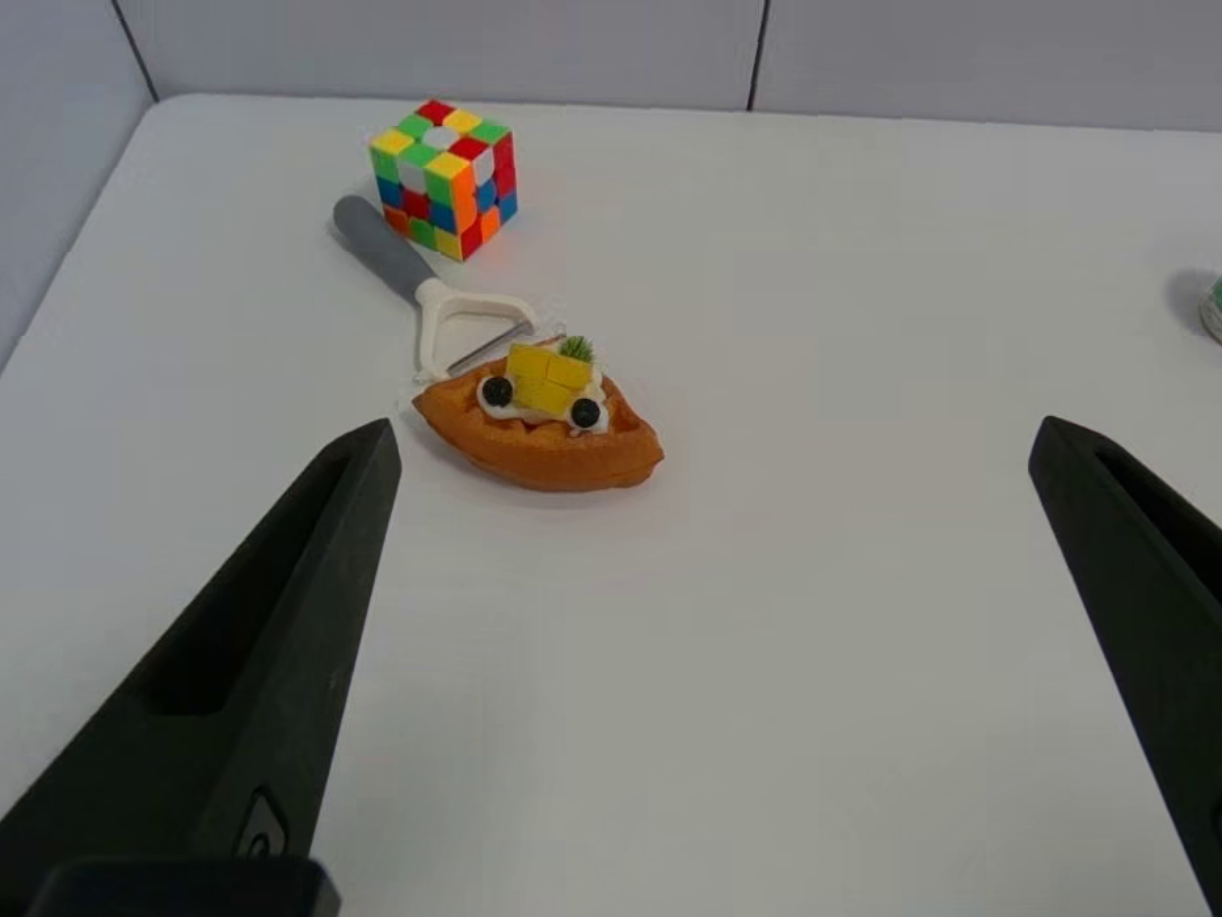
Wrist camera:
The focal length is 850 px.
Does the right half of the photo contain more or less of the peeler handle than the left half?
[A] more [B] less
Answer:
[B]
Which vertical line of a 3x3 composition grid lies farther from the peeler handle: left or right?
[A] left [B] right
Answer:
[B]
